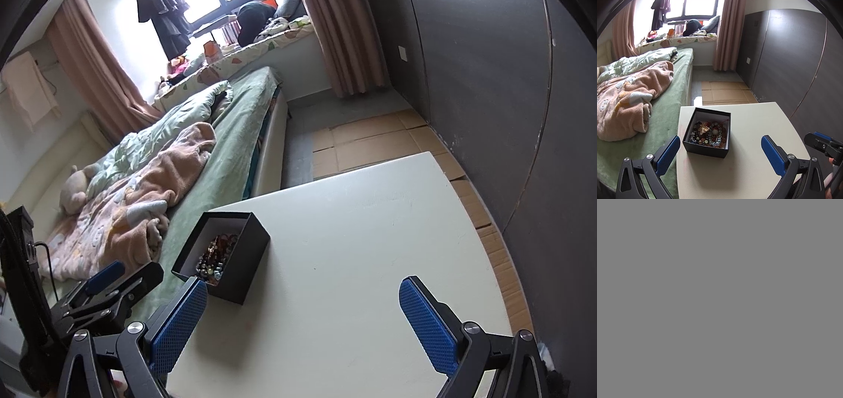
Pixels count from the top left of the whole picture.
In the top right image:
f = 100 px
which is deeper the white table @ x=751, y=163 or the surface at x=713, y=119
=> surface at x=713, y=119
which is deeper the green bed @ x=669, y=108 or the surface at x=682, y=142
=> green bed @ x=669, y=108
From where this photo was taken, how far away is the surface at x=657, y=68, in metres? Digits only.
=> 0.476
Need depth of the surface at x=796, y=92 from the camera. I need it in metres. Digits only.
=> 0.589
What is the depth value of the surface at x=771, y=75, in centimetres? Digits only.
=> 89.6
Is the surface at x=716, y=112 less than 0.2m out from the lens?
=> Nope
